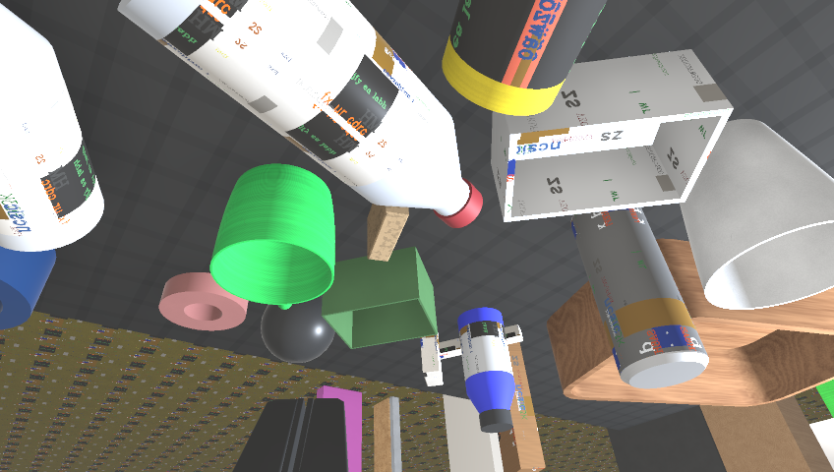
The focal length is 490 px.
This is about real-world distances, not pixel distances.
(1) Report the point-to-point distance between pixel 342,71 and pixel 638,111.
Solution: about 15.0 cm
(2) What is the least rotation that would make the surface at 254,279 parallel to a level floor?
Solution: about 89°
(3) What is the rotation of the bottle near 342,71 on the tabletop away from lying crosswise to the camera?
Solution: about 53°
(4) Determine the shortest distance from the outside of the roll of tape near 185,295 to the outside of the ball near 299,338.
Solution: about 1.8 cm
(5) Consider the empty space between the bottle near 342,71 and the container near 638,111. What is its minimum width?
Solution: about 1.1 cm
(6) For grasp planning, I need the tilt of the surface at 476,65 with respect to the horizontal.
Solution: about 45°
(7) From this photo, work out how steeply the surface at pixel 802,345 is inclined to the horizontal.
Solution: about 90°
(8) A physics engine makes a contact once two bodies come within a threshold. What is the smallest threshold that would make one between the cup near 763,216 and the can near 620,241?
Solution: about 1.3 cm
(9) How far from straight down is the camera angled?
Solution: about 53°
